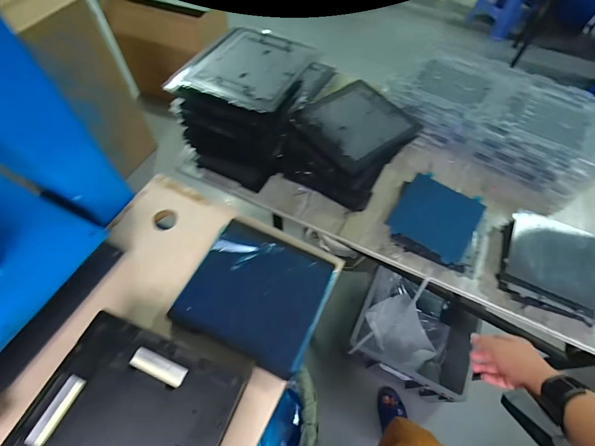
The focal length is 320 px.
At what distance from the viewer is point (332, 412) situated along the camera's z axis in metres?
1.293

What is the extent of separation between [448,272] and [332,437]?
92.1 centimetres

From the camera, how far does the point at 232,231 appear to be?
2.308 ft

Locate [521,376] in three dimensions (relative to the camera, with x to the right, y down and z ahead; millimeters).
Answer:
(338, 231, 477)

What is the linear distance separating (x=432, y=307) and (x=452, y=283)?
75.2 cm

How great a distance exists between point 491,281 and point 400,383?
78.9 cm

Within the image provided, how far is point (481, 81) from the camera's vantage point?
888 millimetres

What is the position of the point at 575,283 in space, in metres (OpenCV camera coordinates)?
(0.622, 0.134, 0.707)

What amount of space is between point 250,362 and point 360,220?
16.87 inches

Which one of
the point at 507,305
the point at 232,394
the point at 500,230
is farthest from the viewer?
the point at 500,230

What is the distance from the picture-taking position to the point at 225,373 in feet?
1.637

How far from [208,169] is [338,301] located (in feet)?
2.763

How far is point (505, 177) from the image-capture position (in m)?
0.863

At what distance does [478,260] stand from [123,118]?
1.953m

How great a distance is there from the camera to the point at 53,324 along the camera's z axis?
0.598m

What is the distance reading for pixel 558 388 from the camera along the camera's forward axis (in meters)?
0.432

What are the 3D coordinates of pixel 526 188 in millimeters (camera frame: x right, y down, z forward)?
(615, -92, 850)

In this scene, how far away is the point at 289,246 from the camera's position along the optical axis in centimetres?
69.2

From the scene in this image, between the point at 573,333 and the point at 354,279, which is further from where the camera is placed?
the point at 354,279

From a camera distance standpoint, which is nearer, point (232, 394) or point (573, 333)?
point (232, 394)

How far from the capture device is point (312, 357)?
1.371 metres

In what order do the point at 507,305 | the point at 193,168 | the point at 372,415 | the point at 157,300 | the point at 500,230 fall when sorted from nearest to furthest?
the point at 157,300 < the point at 507,305 < the point at 500,230 < the point at 193,168 < the point at 372,415
